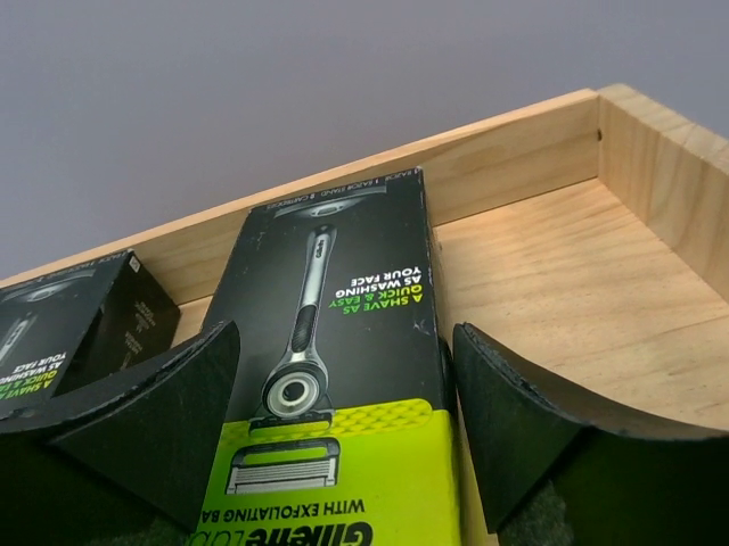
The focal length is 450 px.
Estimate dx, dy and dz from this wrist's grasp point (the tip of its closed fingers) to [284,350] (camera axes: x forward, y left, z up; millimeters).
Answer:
(1, 21, -7)

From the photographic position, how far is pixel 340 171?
0.254 metres

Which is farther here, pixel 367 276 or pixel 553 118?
pixel 553 118

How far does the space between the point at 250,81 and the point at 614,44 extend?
235mm

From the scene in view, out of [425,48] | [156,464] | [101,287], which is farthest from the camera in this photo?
[425,48]

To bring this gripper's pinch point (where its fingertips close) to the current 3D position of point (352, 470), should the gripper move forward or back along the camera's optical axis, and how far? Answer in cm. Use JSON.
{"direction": "back", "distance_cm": 3.8}

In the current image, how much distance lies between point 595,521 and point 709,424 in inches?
4.79

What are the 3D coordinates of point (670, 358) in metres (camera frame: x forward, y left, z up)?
(0.170, -0.119, -0.031)

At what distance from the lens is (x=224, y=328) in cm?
13.5

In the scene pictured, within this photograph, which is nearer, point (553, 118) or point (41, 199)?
point (553, 118)

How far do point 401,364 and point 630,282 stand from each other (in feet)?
0.435

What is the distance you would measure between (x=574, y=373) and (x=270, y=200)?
176 millimetres

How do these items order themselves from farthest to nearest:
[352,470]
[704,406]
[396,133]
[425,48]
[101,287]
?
[396,133] → [425,48] → [101,287] → [704,406] → [352,470]

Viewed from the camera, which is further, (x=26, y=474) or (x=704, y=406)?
(x=704, y=406)

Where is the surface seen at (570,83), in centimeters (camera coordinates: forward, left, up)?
(29.6, -13.9, 13.0)

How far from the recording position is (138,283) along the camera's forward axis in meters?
0.254

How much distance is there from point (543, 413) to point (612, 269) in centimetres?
16.2

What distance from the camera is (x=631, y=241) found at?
0.219 m

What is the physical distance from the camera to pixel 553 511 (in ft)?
0.239

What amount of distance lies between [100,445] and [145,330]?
0.194 metres

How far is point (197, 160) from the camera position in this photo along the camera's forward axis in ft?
1.094

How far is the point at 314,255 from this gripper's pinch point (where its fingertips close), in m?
0.049

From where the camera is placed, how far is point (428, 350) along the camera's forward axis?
132 mm

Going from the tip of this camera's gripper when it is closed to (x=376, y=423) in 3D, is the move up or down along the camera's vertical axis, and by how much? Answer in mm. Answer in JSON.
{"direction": "down", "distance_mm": 22}

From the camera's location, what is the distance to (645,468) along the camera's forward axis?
5.0 centimetres

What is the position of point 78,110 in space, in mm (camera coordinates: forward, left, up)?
(309, 198, 117)

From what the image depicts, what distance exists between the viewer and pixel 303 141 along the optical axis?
324mm
